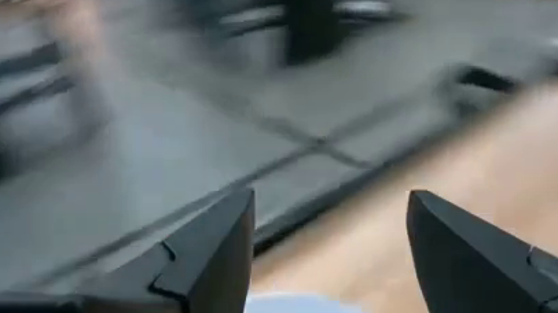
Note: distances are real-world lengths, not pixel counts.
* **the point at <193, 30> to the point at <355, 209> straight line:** 3.66 meters
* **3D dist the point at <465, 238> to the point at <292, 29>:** 3.73 meters
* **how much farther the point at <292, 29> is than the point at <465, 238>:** 3.57 meters
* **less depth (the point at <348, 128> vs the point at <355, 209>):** the point at <355, 209>
